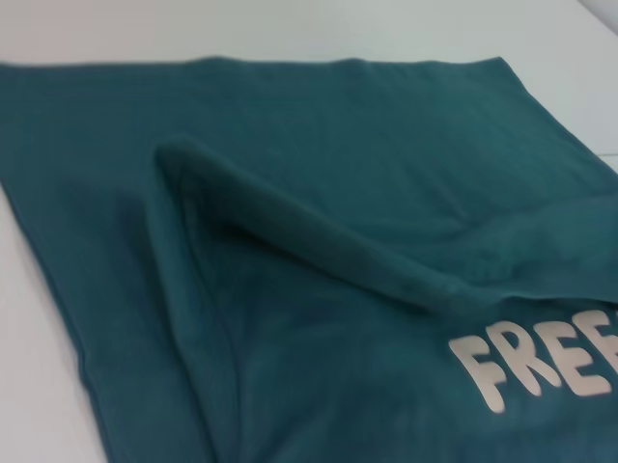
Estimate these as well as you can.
[request] I'd like the distance from the camera to the shirt at (338, 194). (Unit: cm) A rough figure will do. Leave out the unit.
[reply] 40
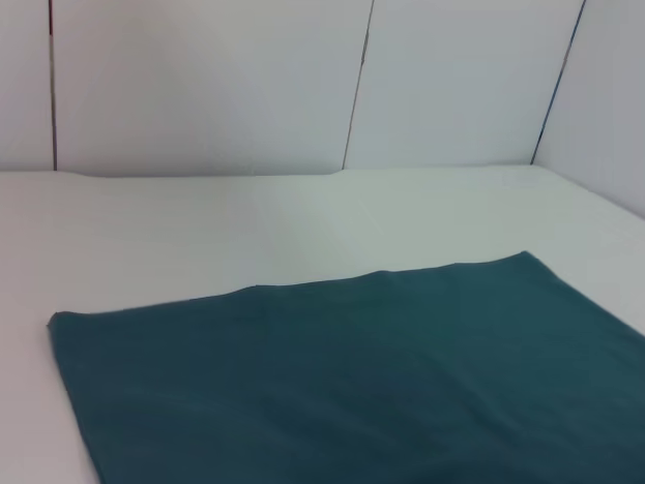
[request] I'd like the distance from the camera to point (287, 379). (Unit: cm) A rough figure will do. Leave out the unit.
[reply] 48
